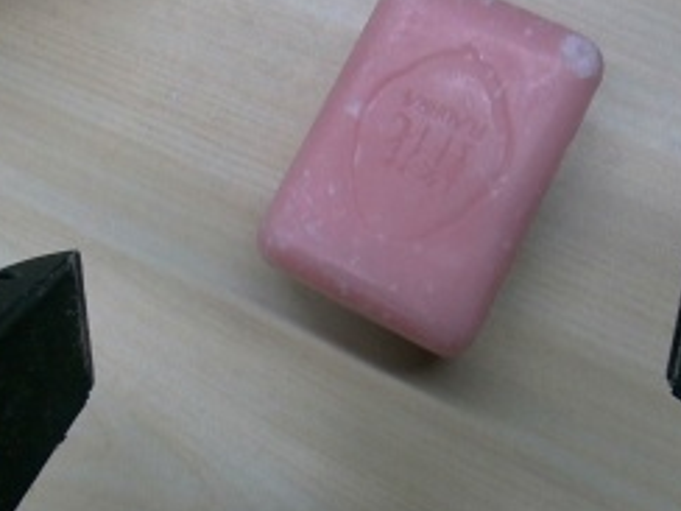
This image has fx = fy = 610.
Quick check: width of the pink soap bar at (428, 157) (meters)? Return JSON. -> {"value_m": 0.050}
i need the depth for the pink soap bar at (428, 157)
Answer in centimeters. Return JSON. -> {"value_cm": 12.7}
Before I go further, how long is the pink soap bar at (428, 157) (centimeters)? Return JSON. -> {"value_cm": 7.4}
